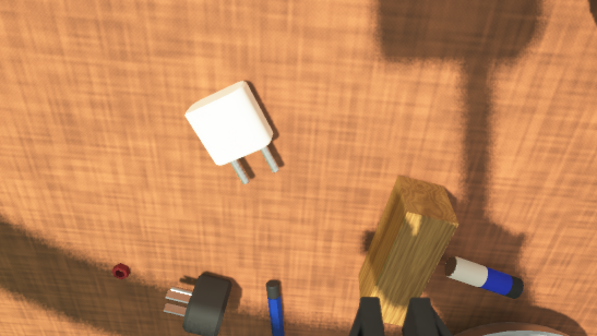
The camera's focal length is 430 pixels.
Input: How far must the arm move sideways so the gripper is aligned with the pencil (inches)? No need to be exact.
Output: Left 2 in
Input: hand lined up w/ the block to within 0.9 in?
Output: No
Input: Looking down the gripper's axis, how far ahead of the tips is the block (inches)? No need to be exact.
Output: 3 in
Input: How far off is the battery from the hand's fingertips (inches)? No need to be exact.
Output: 6 in
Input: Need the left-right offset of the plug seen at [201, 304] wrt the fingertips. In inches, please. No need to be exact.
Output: Left 4 in
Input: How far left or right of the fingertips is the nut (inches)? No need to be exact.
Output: Left 6 in
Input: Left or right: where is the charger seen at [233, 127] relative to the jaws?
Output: Left
